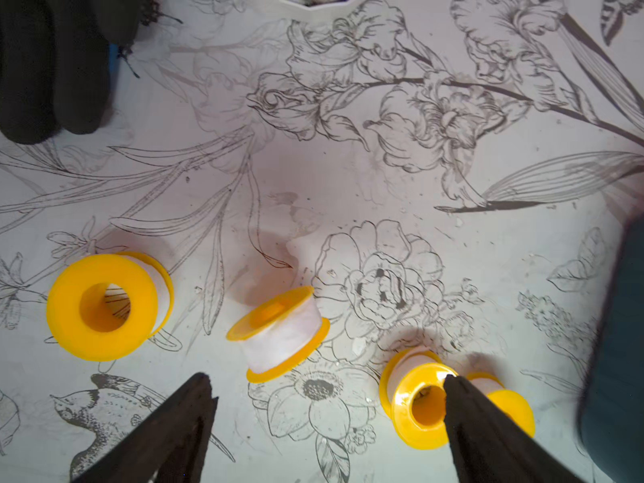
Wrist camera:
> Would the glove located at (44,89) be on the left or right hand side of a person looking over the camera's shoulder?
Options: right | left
left
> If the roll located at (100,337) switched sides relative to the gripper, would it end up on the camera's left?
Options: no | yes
no
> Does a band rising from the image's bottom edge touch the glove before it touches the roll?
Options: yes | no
no
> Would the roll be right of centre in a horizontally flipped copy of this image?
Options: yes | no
yes
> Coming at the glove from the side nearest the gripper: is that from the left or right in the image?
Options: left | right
right
